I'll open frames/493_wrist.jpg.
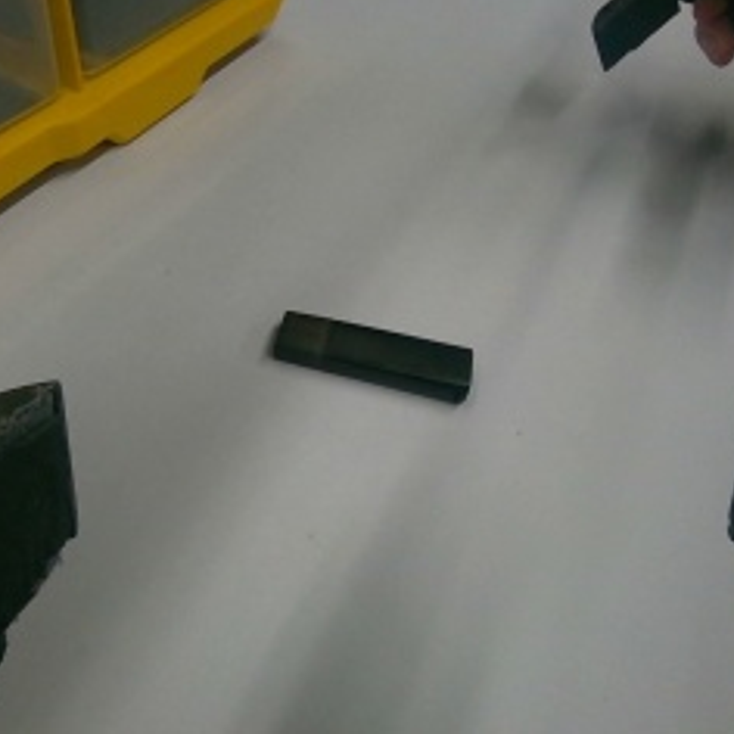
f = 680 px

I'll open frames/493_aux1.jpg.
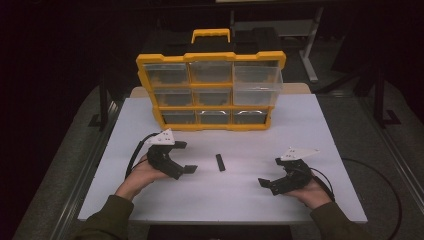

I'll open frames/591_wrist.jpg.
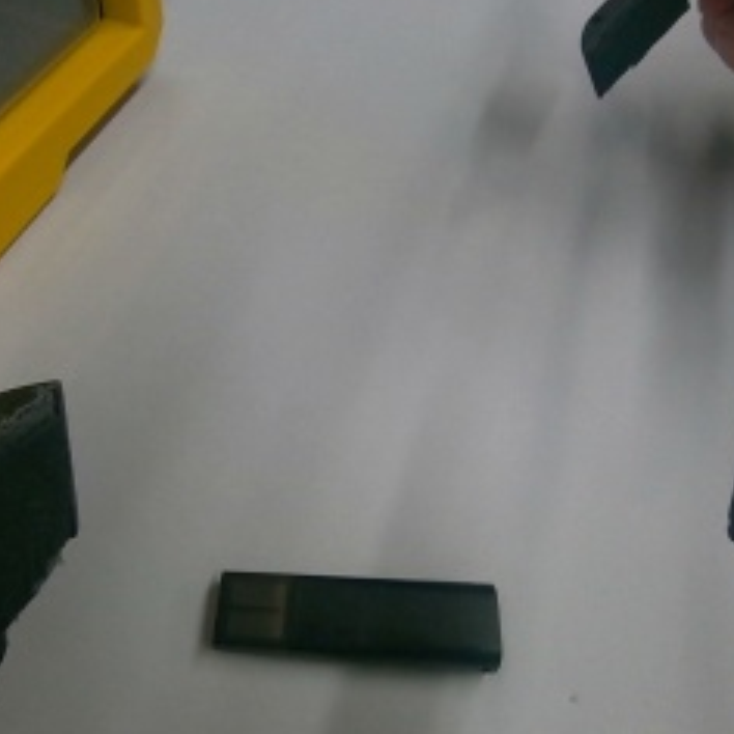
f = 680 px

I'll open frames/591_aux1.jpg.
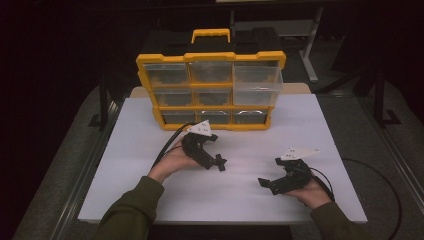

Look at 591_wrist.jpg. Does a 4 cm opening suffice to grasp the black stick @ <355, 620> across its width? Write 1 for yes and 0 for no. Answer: 1
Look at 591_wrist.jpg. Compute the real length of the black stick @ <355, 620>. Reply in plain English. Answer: Estimated 6.0 cm.
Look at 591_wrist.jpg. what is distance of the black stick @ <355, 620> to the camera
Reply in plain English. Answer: 14.3 cm from the camera.
